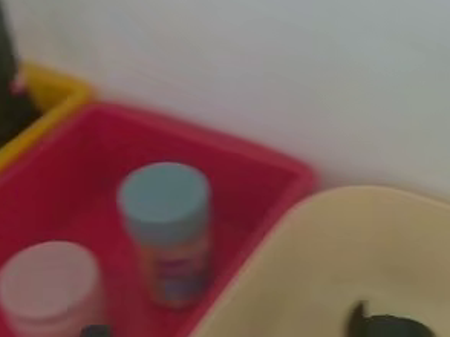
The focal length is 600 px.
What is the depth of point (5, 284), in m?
0.29
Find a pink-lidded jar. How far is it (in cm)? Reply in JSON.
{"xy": [49, 294], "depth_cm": 28.8}
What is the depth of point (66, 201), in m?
0.43
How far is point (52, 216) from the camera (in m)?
0.42
